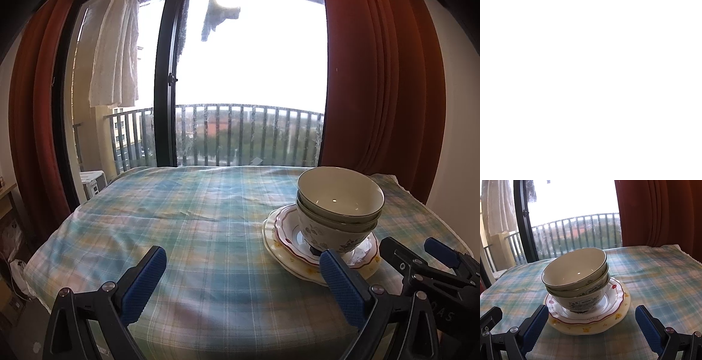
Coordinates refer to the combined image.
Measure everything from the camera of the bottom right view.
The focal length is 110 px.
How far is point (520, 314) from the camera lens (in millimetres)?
265

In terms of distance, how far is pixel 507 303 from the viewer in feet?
1.030

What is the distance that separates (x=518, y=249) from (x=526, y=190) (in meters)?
2.000

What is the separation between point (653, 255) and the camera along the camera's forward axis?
53.5 centimetres

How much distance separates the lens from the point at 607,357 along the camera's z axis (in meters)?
0.152

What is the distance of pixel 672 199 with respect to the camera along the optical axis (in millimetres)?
461

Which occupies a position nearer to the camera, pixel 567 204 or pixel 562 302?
pixel 562 302

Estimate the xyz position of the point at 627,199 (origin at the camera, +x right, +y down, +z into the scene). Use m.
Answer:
(0.206, -0.408, 0.534)

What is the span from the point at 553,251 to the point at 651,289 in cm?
75.3

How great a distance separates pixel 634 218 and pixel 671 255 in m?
0.298

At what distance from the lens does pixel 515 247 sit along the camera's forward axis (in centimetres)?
220.8

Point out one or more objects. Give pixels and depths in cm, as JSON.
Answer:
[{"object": "red-rimmed scalloped plate", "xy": [610, 305], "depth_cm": 21.3}, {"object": "cream plate", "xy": [601, 328], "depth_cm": 17.0}]

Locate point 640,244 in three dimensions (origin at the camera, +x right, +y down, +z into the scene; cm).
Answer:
(30.1, -16.2, 64.2)

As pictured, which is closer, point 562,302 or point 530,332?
point 530,332

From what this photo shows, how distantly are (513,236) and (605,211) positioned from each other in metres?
2.339

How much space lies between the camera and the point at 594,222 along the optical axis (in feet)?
2.459

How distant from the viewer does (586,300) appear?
6.88 inches

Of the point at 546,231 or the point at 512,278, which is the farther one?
the point at 546,231
